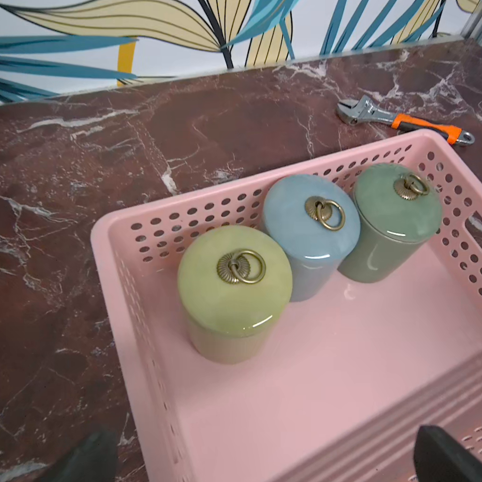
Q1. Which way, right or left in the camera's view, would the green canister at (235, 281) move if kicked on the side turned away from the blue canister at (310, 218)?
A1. right

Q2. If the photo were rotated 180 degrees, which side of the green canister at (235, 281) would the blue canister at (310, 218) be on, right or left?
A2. left

